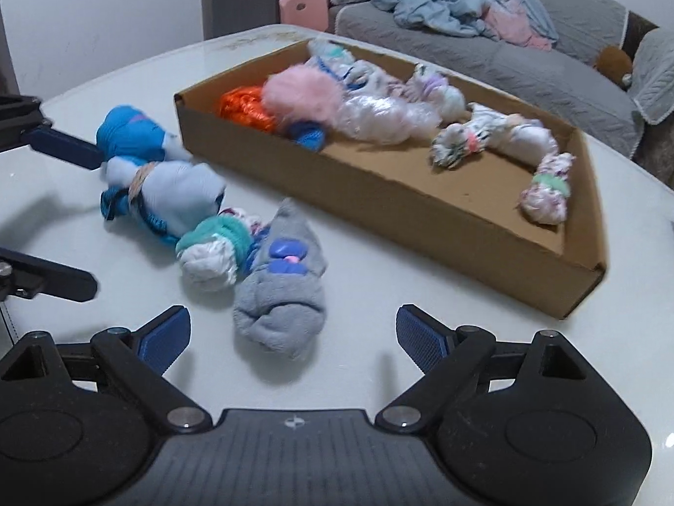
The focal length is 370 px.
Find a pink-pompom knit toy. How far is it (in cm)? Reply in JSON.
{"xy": [300, 94], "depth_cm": 27.9}
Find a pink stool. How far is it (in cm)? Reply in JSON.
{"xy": [305, 9], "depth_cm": 110.5}
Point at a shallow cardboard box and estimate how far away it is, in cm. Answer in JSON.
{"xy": [461, 217], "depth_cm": 18.9}
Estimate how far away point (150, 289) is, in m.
0.197
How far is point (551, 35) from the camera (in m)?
1.084
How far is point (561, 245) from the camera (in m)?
0.223
